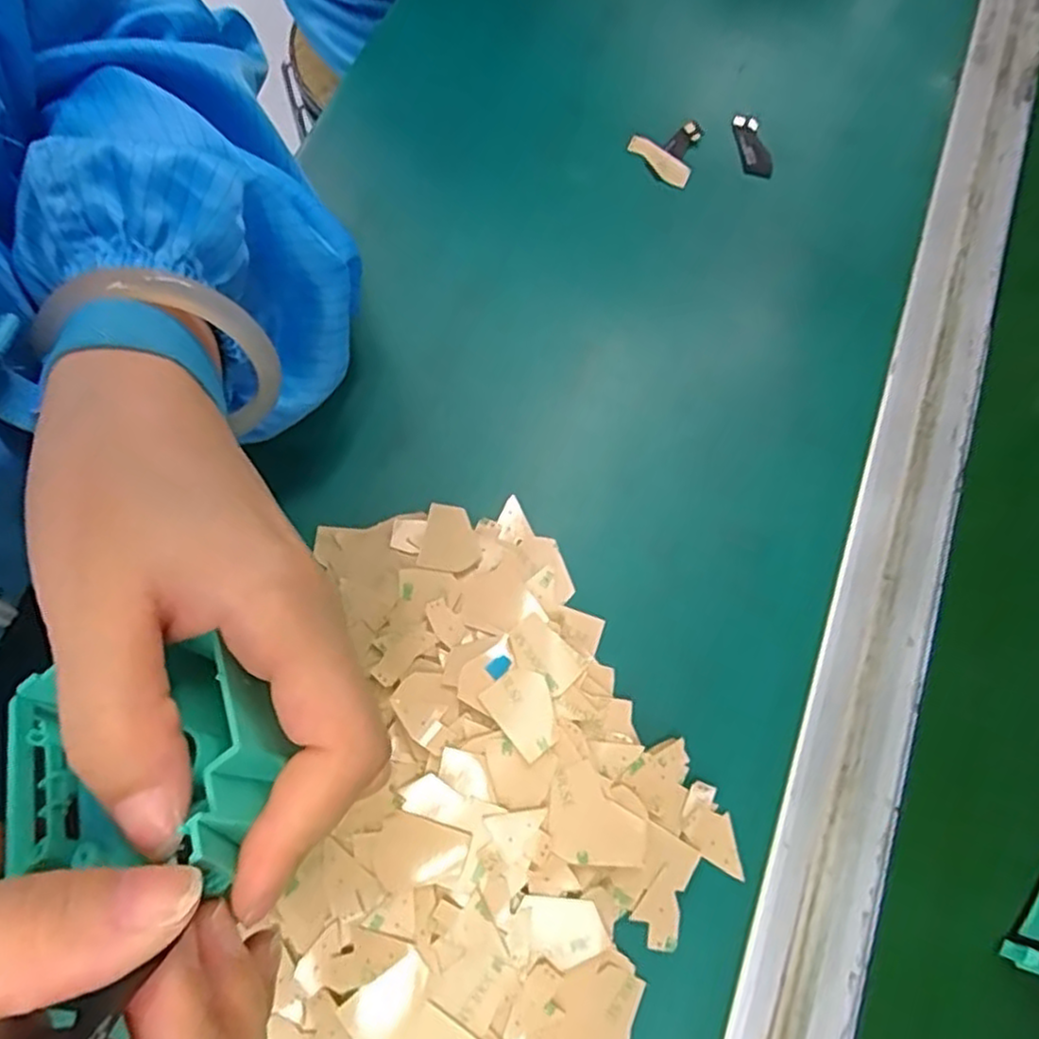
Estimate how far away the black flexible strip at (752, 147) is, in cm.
35.5
